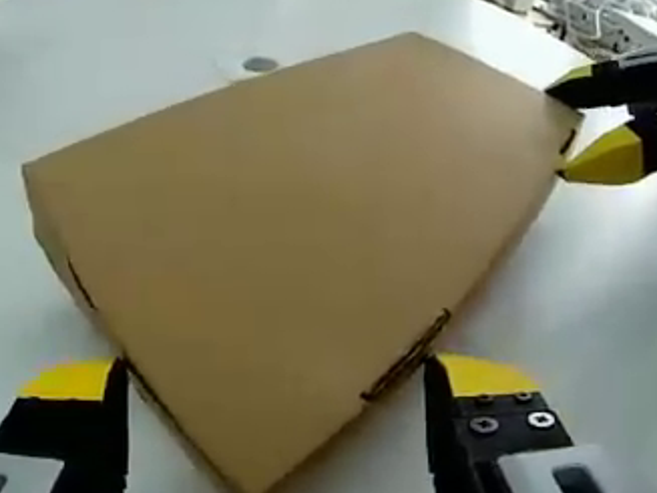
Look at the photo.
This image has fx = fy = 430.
Query: Is the point at [294, 141] less than 0.08 metres out from the lens? Return a boolean.
Result: False
Query: How far is the point at [573, 13] from where the picture was taken?
Result: Roughly 2.793 metres
Query: How much farther than the point at [213, 137] is the point at [481, 27] from the camera?
Result: Roughly 0.495 metres
Query: Please compare the point at [67, 216] and the point at [71, 326] and say which is nearer to the camera.
Result: The point at [67, 216]
Query: how far away is the point at [67, 216] from the point at [573, 13]
Result: Roughly 3.956 metres
Query: How much distance lies between the point at [465, 278] and the point at [294, 141], point to point?
Result: Roughly 0.090 metres
Query: What's the range from the camera to the point at [465, 278]?
Result: Roughly 0.137 metres
